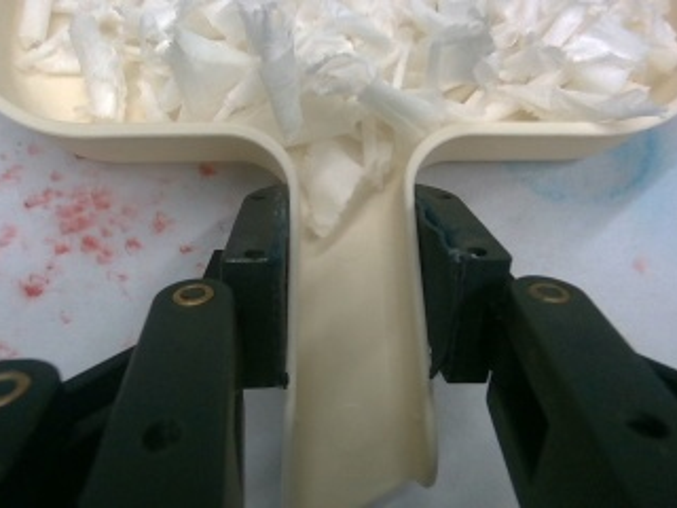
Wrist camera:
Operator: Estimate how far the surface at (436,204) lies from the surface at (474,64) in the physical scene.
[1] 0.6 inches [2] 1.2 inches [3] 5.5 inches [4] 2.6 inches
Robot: 2
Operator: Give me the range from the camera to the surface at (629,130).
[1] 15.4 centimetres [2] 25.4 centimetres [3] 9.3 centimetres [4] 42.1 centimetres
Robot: 3
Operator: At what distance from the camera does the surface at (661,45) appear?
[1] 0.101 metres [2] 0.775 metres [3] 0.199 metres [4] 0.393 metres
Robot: 1
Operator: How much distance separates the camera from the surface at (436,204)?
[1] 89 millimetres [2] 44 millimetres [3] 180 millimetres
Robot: 1
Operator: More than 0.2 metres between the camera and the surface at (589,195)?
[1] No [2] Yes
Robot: 1
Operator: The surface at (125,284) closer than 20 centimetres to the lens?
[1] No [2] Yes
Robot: 2
